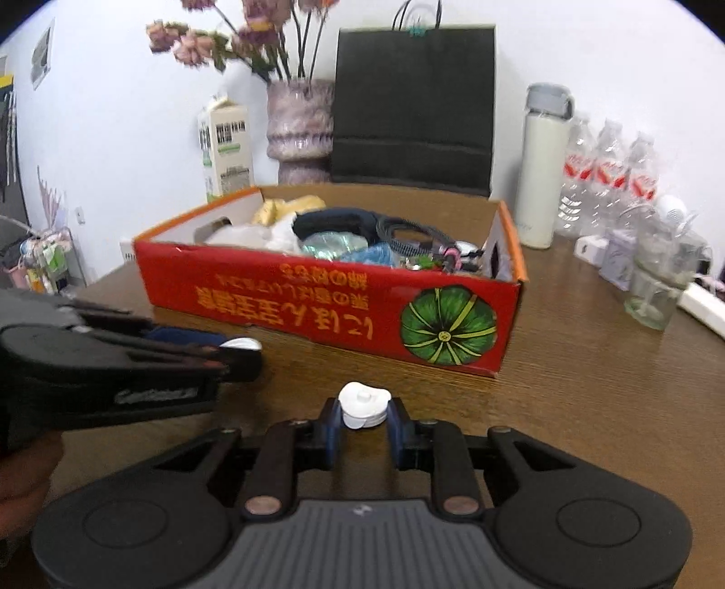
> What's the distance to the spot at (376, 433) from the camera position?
17.2 cm
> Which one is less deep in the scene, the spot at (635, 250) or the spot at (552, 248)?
The spot at (635, 250)
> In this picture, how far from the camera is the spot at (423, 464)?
9.1 cm
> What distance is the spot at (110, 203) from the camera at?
93.6 cm
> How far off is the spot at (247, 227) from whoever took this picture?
34.3 cm
